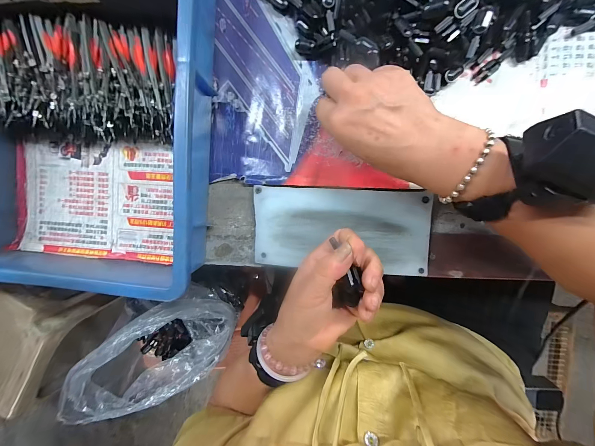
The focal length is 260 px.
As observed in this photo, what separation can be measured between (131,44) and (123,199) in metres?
0.17

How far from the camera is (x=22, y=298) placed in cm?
67.3

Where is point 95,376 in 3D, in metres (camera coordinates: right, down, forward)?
(-0.307, 0.234, 0.388)

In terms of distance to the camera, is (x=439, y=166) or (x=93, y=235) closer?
(x=439, y=166)

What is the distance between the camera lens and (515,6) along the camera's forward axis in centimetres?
24.7

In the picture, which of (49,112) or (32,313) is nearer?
(49,112)

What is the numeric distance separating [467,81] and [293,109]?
7.57 inches

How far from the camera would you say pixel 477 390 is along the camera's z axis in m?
0.29

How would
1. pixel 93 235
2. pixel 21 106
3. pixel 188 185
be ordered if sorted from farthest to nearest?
pixel 93 235 > pixel 21 106 > pixel 188 185

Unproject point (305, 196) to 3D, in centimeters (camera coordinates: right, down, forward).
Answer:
(1.0, -3.0, 29.5)

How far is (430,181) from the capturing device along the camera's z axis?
199 mm

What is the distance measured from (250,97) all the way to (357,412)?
13.93 inches

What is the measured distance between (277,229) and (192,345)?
0.25 meters

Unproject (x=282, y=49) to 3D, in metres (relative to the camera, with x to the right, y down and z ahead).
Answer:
(-0.017, -0.201, 0.296)

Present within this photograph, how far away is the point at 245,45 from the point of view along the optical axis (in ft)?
0.98

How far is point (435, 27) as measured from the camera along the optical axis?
24.7 cm

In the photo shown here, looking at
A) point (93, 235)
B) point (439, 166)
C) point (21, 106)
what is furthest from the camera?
point (93, 235)

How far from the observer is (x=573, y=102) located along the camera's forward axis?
266mm

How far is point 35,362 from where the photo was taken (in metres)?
0.68

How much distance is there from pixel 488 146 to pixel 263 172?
215mm

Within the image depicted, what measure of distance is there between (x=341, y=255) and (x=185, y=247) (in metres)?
0.14

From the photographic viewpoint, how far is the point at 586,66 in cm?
26.3

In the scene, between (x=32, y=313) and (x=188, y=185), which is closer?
(x=188, y=185)
